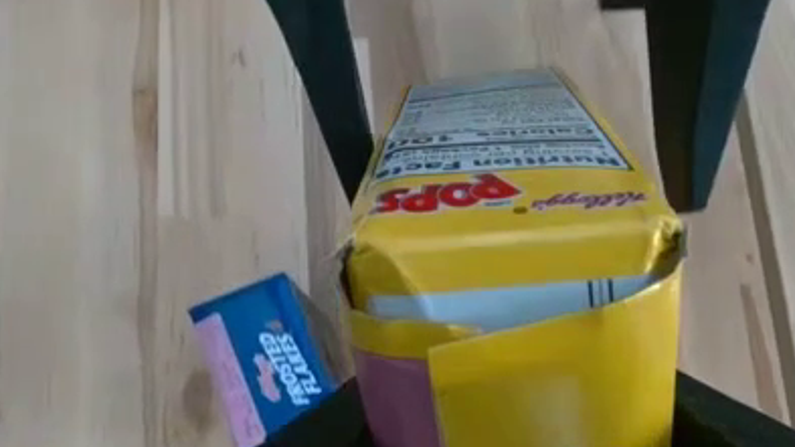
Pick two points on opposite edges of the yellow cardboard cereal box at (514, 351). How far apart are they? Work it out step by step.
Real size ≈ 3.7 cm
Edges: (355, 351), (676, 351)
Size in pixels = 676 − 355 = 321 px
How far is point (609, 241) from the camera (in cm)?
6.8
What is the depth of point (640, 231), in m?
0.07
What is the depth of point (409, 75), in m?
0.43
